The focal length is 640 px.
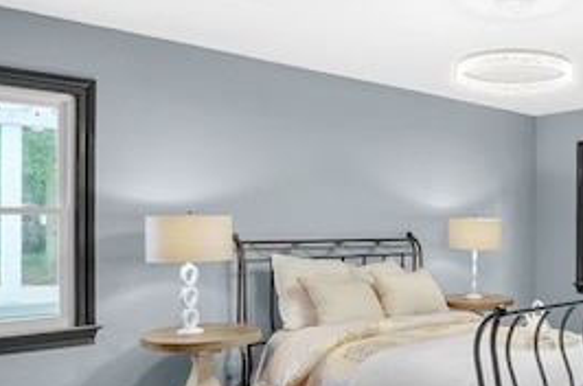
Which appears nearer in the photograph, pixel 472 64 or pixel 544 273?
pixel 472 64

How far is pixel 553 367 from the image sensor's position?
9.87 ft

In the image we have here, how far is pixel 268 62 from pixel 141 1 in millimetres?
1325

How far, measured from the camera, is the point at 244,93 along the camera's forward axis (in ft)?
16.3

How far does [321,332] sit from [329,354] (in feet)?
0.84

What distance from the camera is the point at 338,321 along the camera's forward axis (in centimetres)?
425

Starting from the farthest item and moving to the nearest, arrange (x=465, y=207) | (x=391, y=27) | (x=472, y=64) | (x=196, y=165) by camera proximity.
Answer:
1. (x=465, y=207)
2. (x=196, y=165)
3. (x=391, y=27)
4. (x=472, y=64)

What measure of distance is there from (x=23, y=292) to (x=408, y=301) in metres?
2.41

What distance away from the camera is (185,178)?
4.69 meters

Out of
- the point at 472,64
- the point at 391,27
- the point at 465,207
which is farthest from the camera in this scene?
the point at 465,207

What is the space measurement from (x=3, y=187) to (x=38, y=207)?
8.0 inches

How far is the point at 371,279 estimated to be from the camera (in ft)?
15.5

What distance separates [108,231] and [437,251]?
2873mm

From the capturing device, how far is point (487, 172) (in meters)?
6.28

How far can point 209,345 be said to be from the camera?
12.5 ft

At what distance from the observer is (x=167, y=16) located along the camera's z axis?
4.17 m

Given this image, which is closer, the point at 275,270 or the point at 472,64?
the point at 472,64

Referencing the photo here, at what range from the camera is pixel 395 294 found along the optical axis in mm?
4589

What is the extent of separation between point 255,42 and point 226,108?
1.77 ft

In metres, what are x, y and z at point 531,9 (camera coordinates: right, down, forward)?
(1.32, -1.01, 3.41)

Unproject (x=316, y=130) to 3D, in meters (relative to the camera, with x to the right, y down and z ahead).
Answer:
(0.24, -0.49, 5.26)

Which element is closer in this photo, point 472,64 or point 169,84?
point 472,64

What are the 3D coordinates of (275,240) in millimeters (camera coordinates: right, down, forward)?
(-86, 367, 4990)
